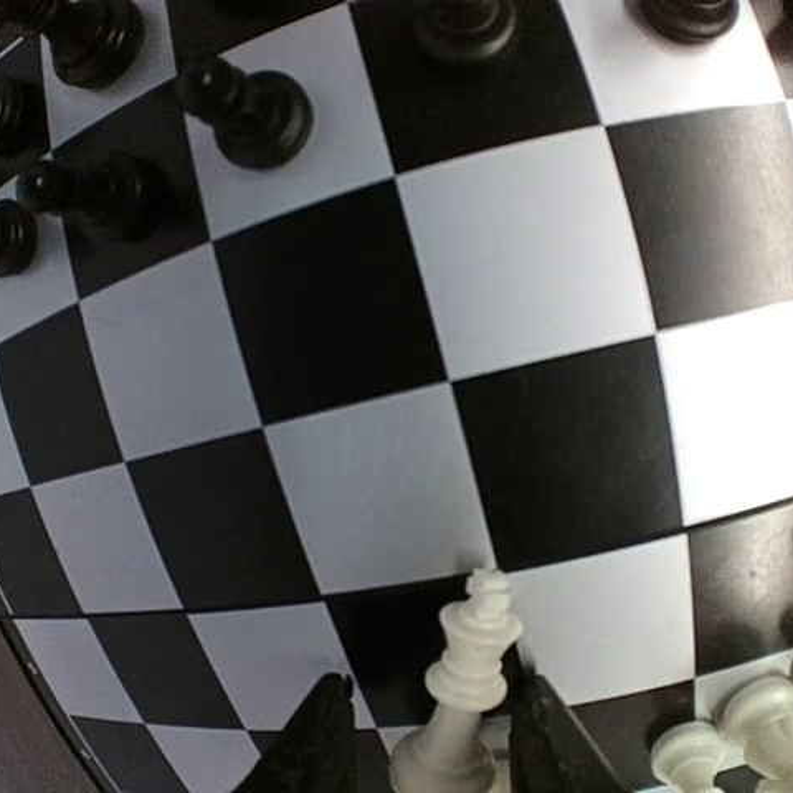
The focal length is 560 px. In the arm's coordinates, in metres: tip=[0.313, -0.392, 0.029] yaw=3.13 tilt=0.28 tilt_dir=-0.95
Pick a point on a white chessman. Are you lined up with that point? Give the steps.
White chessman: at (764, 722)
Spot straight below the gripper: (434, 701)
Gap right in the picture ≈ 0.063 m
Gap up in the picture ≈ -0.002 m
Picture right, in the arm's axes = (cos(yaw), sin(yaw)) = (cos(3.13), sin(3.13)) = (-1.000, 0.012)
Picture up, in the arm's axes = (-sin(yaw), cos(yaw)) = (-0.012, -1.000)
Move = gap right × picture right + gap up × picture up = 0.063 × (-1.000, 0.012) + (-0.002) × (-0.012, -1.000) = (-0.063, 0.003) m
Goal = tip + move = (0.313, -0.392) + (-0.063, 0.003) = (0.250, -0.389) m
Length of the move = √((-0.063)² + 0.003²) = 0.063 m
Lined up (within 0.02 m)? 0.063 ≥ 0.02, so no
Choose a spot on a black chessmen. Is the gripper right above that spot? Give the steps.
Black chessmen: at (260, 114)
Spot straight below the gripper: (434, 701)
Gap right in the picture ≈ -0.022 m
Gap up in the picture ≈ 0.098 m
Picture right, in the arm's axes = (cos(yaw), sin(yaw)) = (cos(3.13), sin(3.13)) = (-1.000, 0.012)
Picture up, in the arm's axes = (-sin(yaw), cos(yaw)) = (-0.012, -1.000)
Move = gap right × picture right + gap up × picture up = -0.022 × (-1.000, 0.012) + 0.098 × (-0.012, -1.000) = (0.021, -0.098) m
Goal = tip + move = (0.313, -0.392) + (0.021, -0.098) = (0.334, -0.490) m
Length of the move = √(0.021² + (-0.098)²) = 0.100 m
Lined up (within 0.02 m)? 0.100 ≥ 0.02, so no
